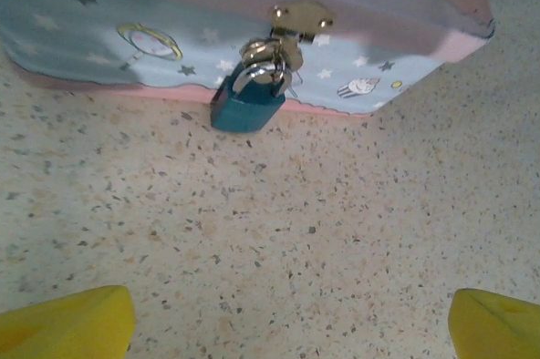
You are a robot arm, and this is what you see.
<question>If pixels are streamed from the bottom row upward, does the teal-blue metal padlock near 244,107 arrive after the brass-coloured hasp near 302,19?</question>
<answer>no</answer>
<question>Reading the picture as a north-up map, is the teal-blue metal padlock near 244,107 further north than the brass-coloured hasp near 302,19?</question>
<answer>no</answer>
